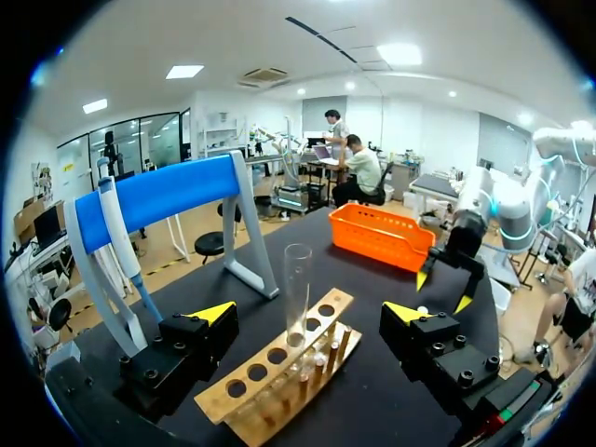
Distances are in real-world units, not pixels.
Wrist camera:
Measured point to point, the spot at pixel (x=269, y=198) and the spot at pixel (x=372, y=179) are 1.403 m apart.
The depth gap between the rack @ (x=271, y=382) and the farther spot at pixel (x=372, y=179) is 2.064 m.
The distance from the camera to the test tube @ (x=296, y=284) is 0.149 m.
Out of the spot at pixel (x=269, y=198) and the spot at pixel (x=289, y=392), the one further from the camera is the spot at pixel (x=269, y=198).
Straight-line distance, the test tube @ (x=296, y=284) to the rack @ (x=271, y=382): 0.114 m.
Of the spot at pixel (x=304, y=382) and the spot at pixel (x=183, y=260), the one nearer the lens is the spot at pixel (x=304, y=382).
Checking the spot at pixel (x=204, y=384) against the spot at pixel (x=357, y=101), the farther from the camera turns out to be the spot at pixel (x=357, y=101).
